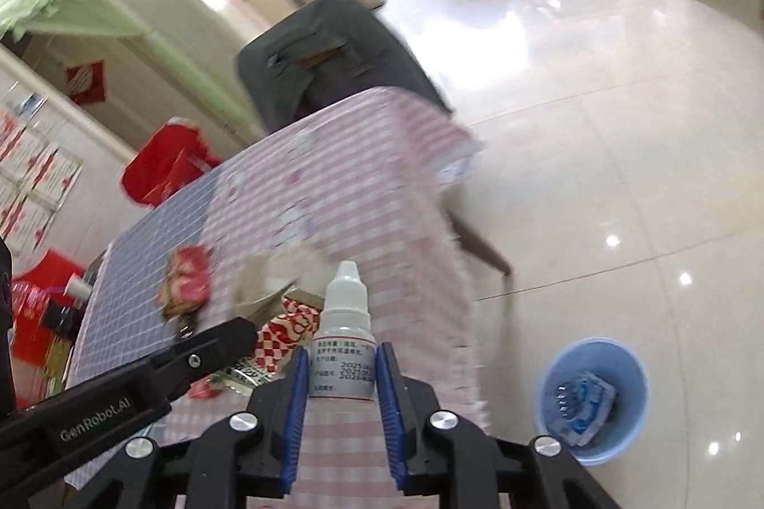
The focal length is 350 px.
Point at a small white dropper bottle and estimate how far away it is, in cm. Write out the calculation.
Position in the image: (346, 336)
Opposite edges: (318, 329), (370, 330)
Span in the image = √((370 - 318)² + (330 - 329)²) = 52 px
True span ≈ 1.9 cm
Distance = focal length · true span / span in the image = 350 · 1.9 / 52 = 12.8 cm
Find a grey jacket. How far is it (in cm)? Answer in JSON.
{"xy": [329, 56], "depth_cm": 95.4}
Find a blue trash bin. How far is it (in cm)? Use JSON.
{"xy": [594, 401], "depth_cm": 60.8}
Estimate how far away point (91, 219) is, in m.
1.268
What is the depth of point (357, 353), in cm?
11.8
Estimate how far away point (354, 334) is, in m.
0.121
